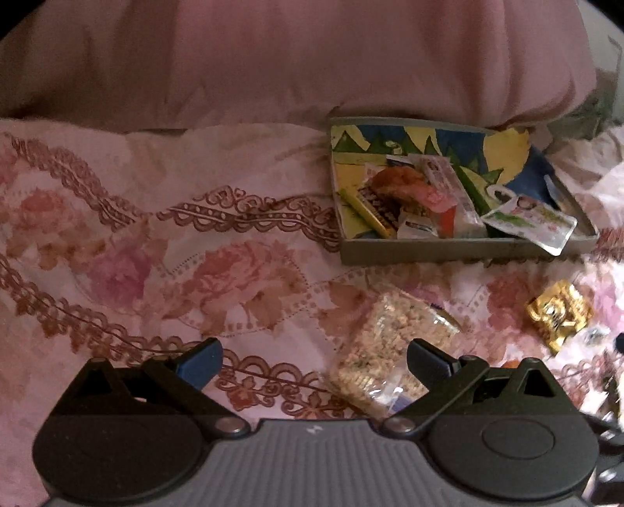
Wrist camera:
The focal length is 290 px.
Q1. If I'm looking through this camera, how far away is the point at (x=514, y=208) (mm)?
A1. 291

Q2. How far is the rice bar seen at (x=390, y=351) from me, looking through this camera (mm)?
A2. 198

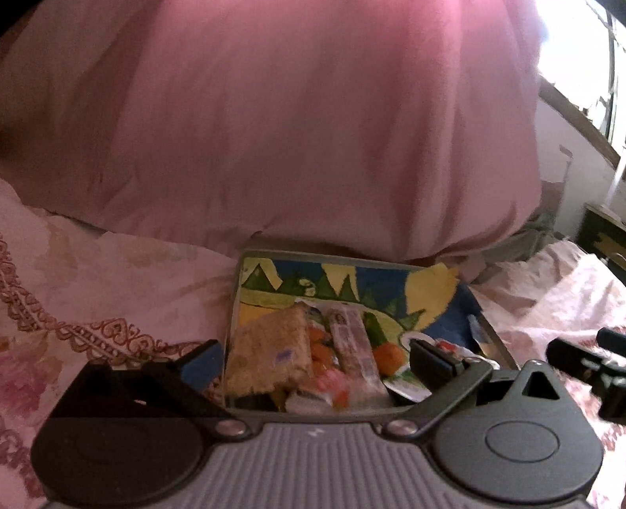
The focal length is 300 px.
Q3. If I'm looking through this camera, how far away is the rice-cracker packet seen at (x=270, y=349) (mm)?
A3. 229

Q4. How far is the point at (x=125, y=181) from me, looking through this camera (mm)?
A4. 490

